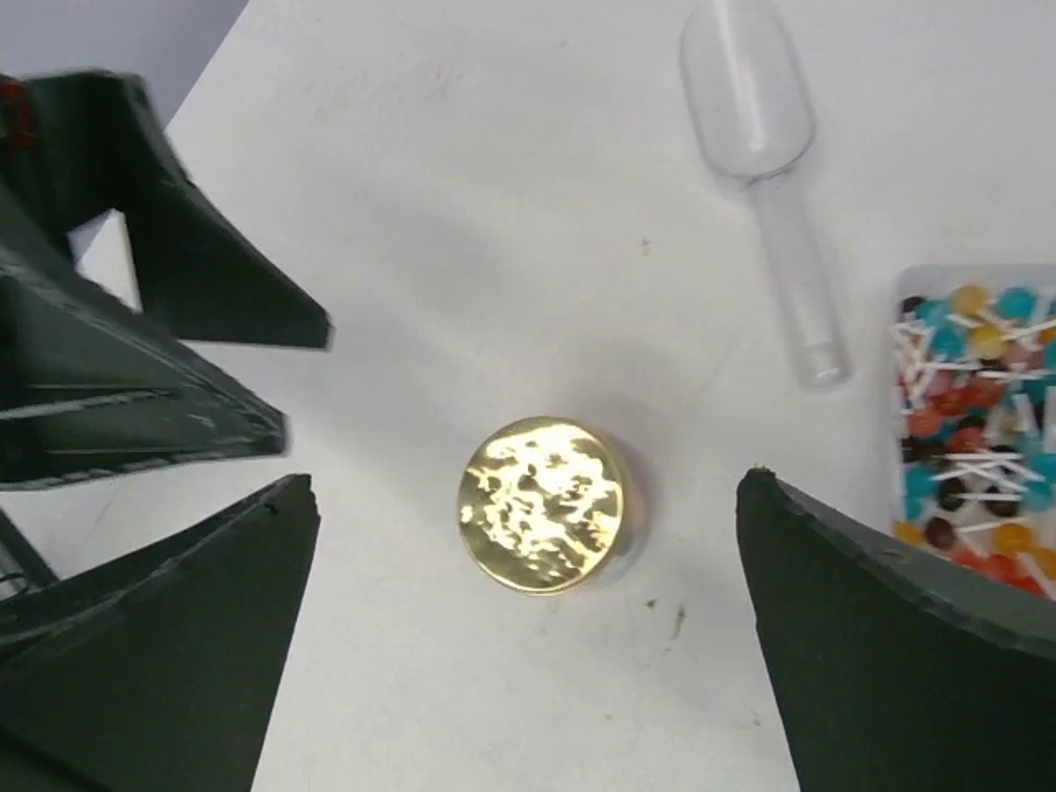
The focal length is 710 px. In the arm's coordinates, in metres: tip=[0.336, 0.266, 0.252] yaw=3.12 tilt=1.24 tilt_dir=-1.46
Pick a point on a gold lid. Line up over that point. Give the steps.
Gold lid: at (542, 495)
Going straight down, the gripper lands at: (709, 578)
Offset right in the picture ≈ -0.063 m
Offset up in the picture ≈ 0.035 m
Picture right, in the arm's axes = (cos(yaw), sin(yaw)) = (cos(3.12), sin(3.12)) = (-1.000, 0.022)
Picture up, in the arm's axes = (-sin(yaw), cos(yaw)) = (-0.022, -1.000)
Move = offset right × picture right + offset up × picture up = -0.063 × (-1.000, 0.022) + 0.035 × (-0.022, -1.000) = (0.062, -0.036) m
Target = tip + move = (0.336, 0.266) + (0.062, -0.036) = (0.398, 0.230) m
Distance to move = √(0.062² + (-0.036)²) = 0.072 m
Lined up to begin with (within 0.02 m)? 0.072 ≥ 0.02, so no
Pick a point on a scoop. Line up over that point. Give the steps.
Scoop: at (754, 131)
Going straight down, the gripper lands at: (709, 578)
Offset right in the picture ≈ 0.050 m
Offset up in the picture ≈ 0.249 m
Picture right, in the arm's axes = (cos(yaw), sin(yaw)) = (cos(3.12), sin(3.12)) = (-1.000, 0.022)
Picture up, in the arm's axes = (-sin(yaw), cos(yaw)) = (-0.022, -1.000)
Move = offset right × picture right + offset up × picture up = 0.050 × (-1.000, 0.022) + 0.249 × (-0.022, -1.000) = (-0.055, -0.248) m
Target = tip + move = (0.336, 0.266) + (-0.055, -0.248) = (0.281, 0.018) m
Distance to move = √((-0.055)² + (-0.248)²) = 0.254 m
Lined up to begin with (within 0.02 m)? 0.254 ≥ 0.02, so no
